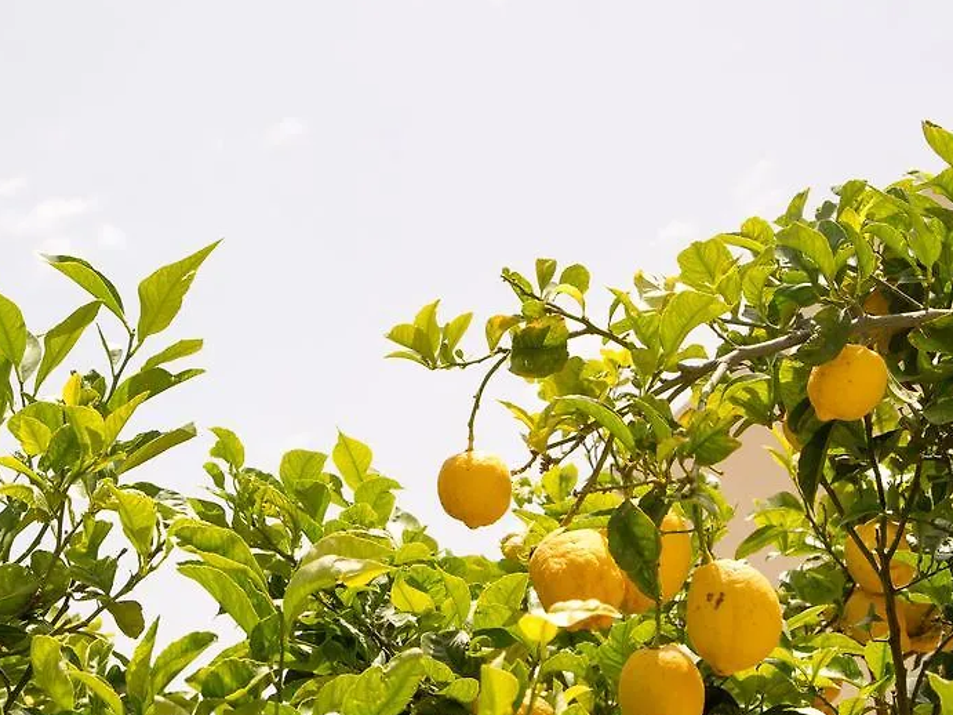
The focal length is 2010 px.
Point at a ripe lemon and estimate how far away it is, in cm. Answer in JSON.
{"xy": [733, 616], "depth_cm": 146.1}
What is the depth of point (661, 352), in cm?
156.0
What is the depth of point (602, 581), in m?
1.461
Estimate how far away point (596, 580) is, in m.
1.457
